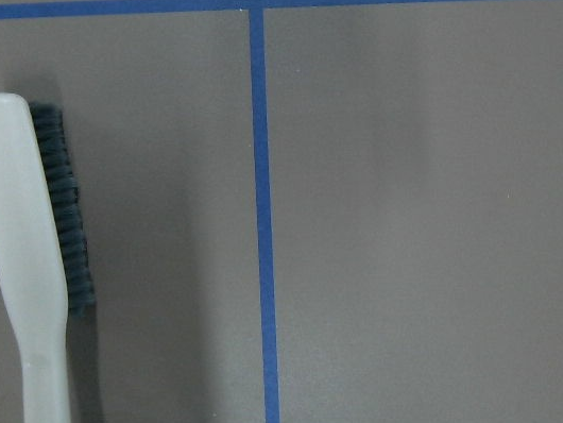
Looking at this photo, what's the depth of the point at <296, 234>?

The point at <296, 234> sits about 34.4 centimeters away.

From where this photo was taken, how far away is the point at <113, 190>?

Roughly 34.5 centimeters.

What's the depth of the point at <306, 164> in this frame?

The depth is 34.3 centimeters.

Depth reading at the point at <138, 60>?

Around 34.2 centimeters.

